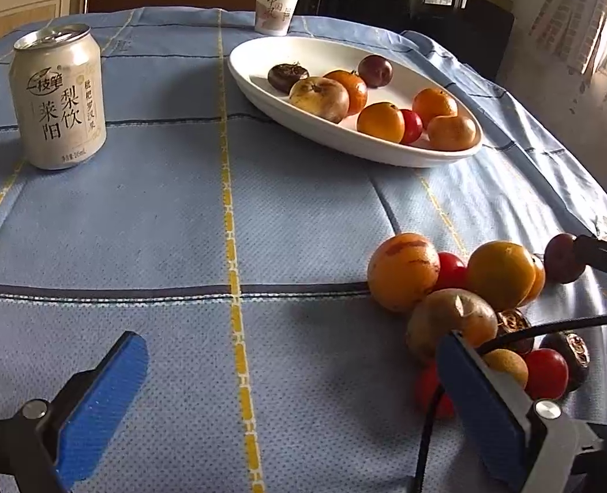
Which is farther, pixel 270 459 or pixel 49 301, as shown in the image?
pixel 49 301

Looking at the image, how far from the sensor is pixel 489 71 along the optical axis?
144.9 centimetres

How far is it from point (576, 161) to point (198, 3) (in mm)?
1297

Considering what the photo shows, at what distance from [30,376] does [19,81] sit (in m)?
0.168

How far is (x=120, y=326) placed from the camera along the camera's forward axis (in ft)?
0.480

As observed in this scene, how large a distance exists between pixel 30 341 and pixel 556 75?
189.2 cm

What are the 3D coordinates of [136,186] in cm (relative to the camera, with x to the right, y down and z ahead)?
(-10.7, -3.8, 20.9)

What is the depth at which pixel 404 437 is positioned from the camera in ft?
0.451

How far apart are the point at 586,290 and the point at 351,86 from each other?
279mm

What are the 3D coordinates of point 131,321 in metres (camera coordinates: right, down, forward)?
(-0.080, 0.036, 0.150)

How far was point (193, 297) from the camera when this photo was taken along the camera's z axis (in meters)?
0.166

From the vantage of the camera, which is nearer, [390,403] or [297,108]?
[390,403]

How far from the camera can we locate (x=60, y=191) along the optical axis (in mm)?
191

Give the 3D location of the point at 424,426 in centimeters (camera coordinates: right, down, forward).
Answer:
(5.5, 8.1, 13.8)

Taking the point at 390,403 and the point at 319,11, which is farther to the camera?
the point at 319,11

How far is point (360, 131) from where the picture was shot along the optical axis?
10.53 inches

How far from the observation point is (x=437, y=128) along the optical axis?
293 mm

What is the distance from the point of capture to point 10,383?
0.110 m

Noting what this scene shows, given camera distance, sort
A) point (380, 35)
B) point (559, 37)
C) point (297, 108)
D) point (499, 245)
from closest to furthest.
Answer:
1. point (499, 245)
2. point (297, 108)
3. point (380, 35)
4. point (559, 37)

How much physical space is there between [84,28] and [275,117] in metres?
0.158

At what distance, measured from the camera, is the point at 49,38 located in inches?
6.06

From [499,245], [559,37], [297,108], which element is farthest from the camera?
[559,37]

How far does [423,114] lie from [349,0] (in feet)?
3.725
